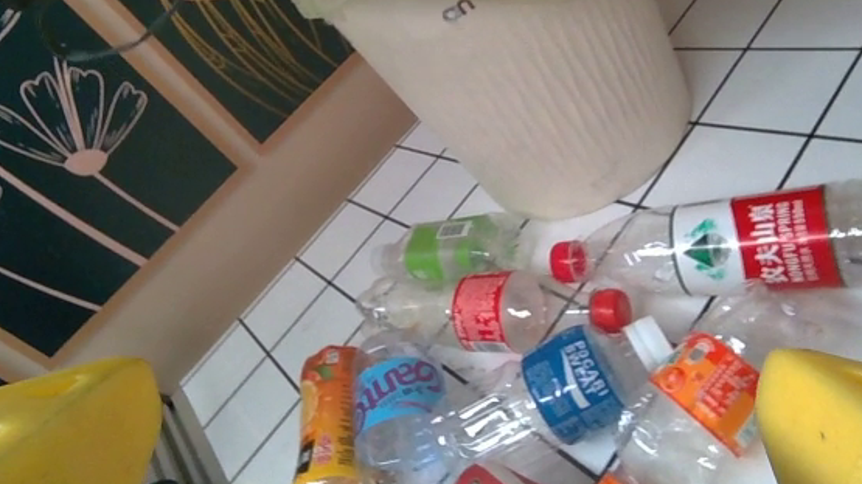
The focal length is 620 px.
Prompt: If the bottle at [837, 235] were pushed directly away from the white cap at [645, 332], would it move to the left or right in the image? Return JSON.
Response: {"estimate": "right"}

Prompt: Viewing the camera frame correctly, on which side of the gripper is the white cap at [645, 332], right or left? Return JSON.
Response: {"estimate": "right"}

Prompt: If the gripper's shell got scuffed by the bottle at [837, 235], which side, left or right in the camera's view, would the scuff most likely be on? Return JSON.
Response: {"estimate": "right"}

